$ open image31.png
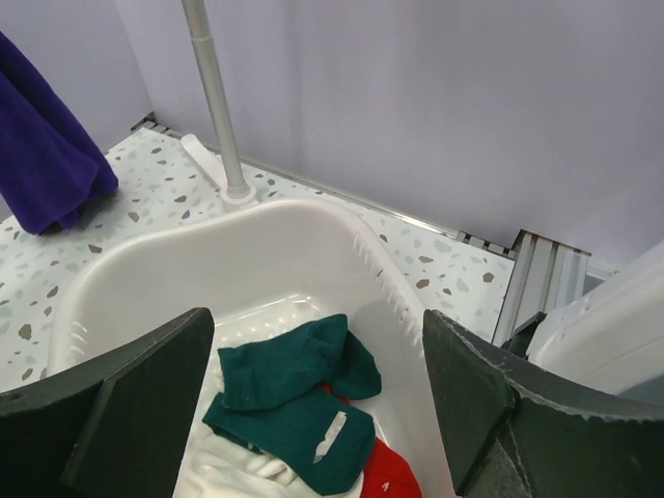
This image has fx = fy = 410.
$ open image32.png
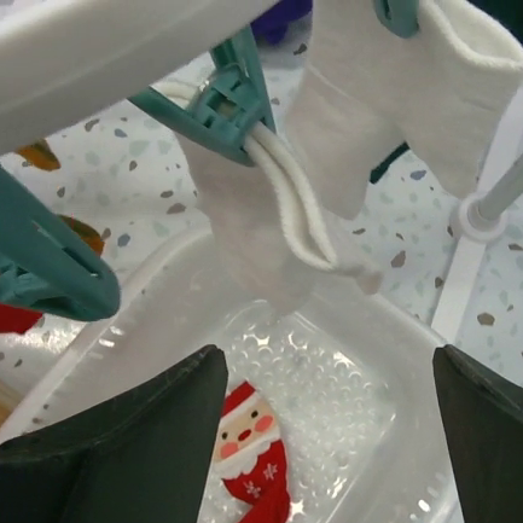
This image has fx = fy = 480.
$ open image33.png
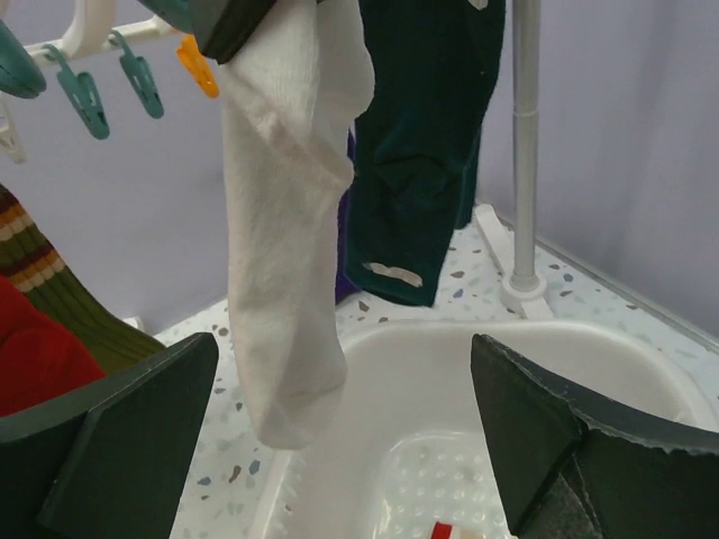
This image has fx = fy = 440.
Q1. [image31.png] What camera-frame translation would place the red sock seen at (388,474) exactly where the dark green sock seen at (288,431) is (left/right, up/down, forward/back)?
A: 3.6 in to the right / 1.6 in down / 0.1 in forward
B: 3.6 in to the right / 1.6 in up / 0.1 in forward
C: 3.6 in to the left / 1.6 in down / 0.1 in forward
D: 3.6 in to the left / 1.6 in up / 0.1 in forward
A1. D

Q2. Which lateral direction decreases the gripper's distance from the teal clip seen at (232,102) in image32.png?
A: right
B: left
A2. B

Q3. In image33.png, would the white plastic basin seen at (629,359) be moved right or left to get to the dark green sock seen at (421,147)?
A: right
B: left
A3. B

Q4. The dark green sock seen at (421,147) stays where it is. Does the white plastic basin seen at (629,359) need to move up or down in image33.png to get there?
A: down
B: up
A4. B

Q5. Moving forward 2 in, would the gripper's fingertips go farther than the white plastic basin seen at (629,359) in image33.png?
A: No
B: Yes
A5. A

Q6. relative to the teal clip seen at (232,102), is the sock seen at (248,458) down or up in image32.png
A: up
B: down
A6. B

